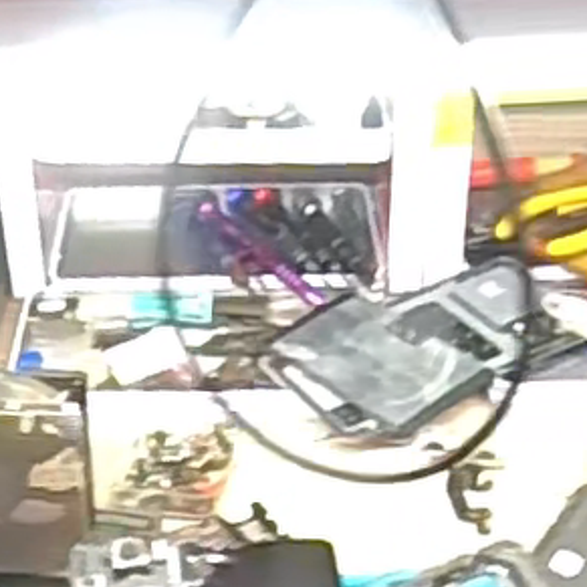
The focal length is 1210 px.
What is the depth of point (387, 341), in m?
0.588
